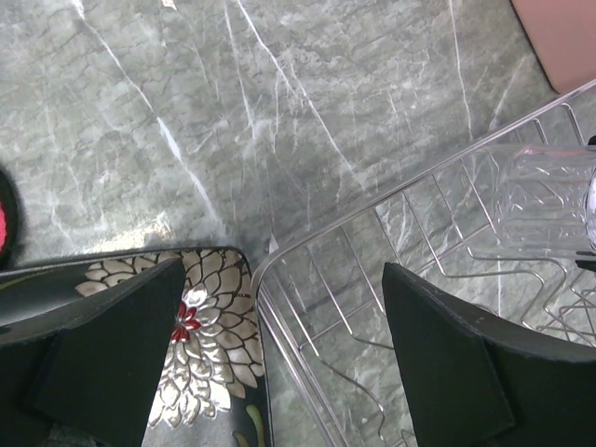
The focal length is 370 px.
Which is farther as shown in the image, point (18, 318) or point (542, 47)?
point (542, 47)

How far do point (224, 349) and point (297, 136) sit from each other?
167 millimetres

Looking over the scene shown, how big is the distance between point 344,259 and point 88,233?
18.6 centimetres

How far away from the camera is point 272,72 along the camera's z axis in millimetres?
277

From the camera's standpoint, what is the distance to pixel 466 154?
1.071 ft

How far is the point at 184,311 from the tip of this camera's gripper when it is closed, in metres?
0.130

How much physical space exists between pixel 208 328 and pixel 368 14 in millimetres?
278

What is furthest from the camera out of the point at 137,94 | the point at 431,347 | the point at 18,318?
the point at 137,94

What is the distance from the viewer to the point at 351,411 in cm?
29.6

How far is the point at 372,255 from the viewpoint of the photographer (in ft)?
0.987

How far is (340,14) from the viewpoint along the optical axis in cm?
29.2

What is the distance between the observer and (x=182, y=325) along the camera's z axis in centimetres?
25.0

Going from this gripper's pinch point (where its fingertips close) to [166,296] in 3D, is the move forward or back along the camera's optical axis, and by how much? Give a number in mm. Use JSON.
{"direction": "back", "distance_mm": 19}

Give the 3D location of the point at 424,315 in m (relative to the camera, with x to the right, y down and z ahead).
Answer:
(0.035, 0.025, 0.100)

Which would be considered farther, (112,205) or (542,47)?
(542,47)

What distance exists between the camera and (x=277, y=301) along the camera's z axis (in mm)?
279

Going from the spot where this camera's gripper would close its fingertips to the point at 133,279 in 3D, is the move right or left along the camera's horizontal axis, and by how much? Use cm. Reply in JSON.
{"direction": "left", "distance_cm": 4.7}

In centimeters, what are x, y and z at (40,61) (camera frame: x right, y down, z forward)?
(-16.7, -10.7, 23.5)

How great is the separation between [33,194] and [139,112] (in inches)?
3.42

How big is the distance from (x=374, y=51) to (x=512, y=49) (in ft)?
0.480

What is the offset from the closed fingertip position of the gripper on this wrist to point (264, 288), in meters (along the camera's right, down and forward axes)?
(-0.019, 0.029, 0.126)

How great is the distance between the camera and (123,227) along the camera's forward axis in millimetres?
249

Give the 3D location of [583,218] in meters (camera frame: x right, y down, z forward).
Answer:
(0.158, -0.004, 0.199)

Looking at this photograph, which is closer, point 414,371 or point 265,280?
point 414,371

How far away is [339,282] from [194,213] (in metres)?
0.125

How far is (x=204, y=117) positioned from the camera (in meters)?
0.264

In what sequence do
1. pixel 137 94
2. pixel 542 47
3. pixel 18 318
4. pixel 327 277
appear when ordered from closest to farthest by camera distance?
pixel 18 318
pixel 137 94
pixel 327 277
pixel 542 47
